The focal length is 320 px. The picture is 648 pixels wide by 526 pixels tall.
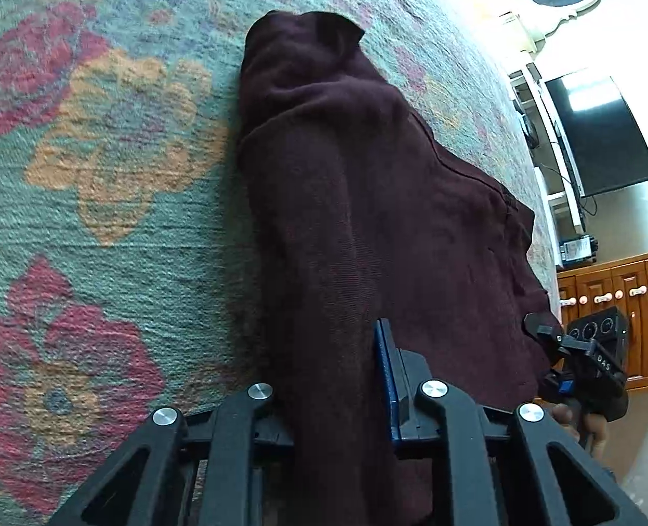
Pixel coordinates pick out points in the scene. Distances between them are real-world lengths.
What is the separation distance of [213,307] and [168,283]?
17 mm

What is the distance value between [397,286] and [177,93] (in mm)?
123

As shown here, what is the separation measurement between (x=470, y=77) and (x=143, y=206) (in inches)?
19.08

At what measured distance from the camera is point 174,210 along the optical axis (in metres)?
0.094

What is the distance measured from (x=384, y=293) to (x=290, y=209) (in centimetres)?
5.9

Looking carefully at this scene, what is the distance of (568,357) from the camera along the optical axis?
26.4 cm

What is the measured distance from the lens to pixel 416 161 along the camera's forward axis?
0.174 m

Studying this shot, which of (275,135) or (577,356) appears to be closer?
(275,135)

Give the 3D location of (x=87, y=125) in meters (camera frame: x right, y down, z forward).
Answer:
(-0.077, -0.042, 0.074)

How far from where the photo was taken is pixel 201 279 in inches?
3.84

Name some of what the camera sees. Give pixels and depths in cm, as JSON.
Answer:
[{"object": "dark maroon knit pants", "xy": [370, 224], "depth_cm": 13.5}, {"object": "black flat television", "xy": [599, 135], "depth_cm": 109.5}]

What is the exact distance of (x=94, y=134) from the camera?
0.250 ft

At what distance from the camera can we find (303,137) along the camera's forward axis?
104mm

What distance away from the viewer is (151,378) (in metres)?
0.080

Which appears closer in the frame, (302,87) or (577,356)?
(302,87)

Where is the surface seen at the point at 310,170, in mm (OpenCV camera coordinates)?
(-5, -30, 102)

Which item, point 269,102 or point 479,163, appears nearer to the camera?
point 269,102

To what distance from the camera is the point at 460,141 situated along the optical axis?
0.907ft
